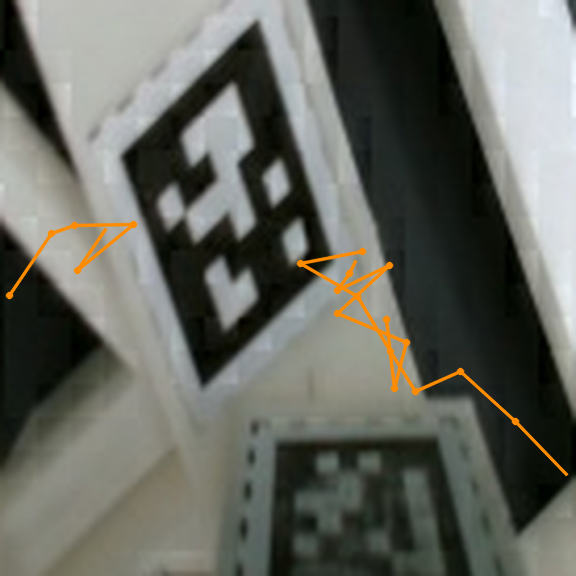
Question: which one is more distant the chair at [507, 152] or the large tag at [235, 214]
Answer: the chair

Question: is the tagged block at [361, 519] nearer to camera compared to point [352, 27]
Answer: yes

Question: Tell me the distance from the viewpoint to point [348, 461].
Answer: 76 mm

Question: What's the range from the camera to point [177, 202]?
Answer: 83 mm

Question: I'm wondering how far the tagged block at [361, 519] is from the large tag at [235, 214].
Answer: 28 mm

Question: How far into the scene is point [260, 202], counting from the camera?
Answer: 83 mm

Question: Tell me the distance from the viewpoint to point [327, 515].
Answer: 69 mm

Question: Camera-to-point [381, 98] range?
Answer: 177 mm

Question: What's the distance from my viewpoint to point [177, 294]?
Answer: 85 mm

